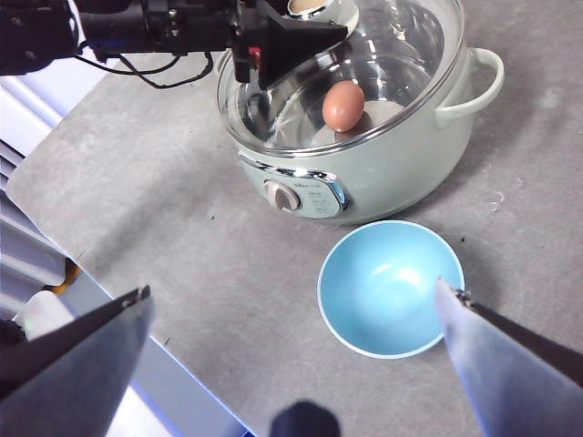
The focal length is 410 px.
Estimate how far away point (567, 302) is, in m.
0.33
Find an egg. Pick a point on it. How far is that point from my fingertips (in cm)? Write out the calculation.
Where the fingertips would meet: at (298, 296), depth ≈ 13.4 cm
Egg: at (342, 106), depth ≈ 42.2 cm
Forward = object depth - fingertip depth = 42.2 - 13.4 = 28.8 cm
Right of the fingertips ≈ 4.5 cm
Down from the fingertips ≈ -13.9 cm
Straight-line distance = sqrt(forward^2 + right^2 + down^2) = sqrt(28.8^2 + 4.5^2 + (-13.9)^2) = 32.3 cm
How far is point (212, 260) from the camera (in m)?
0.49
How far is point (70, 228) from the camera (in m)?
0.62
